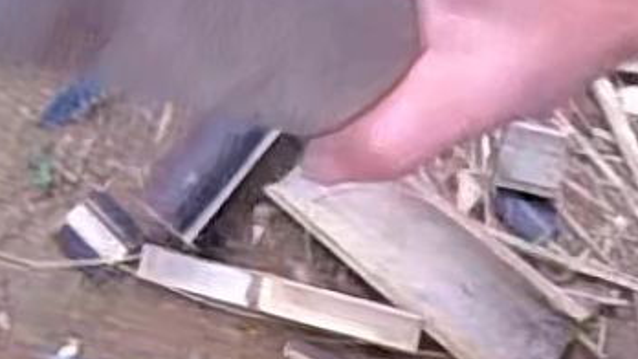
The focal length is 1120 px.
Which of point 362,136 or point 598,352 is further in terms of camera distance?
point 598,352

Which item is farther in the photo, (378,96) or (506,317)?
(506,317)

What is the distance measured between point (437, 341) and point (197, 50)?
21.54 inches

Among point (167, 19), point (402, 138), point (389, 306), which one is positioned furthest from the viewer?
point (389, 306)

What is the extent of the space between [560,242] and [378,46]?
0.52 meters

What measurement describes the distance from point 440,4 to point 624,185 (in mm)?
532

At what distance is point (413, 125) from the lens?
1.044ft

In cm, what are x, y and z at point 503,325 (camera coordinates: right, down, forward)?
(13.1, 10.4, 78.8)

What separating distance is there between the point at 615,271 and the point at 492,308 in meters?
0.09

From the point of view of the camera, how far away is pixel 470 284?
0.79 meters

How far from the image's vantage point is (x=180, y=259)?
807 mm

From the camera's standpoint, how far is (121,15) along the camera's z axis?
254 millimetres

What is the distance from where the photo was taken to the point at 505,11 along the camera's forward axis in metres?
0.32

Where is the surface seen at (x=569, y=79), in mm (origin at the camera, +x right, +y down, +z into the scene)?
(73, -29, 323)

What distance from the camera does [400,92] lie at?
32.0 centimetres

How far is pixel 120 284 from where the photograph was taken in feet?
2.70

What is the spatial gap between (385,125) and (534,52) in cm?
4.8

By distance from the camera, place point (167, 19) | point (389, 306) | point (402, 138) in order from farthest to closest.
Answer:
point (389, 306) → point (402, 138) → point (167, 19)

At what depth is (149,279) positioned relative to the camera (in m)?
0.82

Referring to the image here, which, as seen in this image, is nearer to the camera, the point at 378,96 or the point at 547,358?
the point at 378,96

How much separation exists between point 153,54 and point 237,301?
1.793 ft

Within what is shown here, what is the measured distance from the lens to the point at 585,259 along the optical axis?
79.8 cm

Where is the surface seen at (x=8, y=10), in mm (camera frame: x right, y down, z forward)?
(-64, -35, 238)
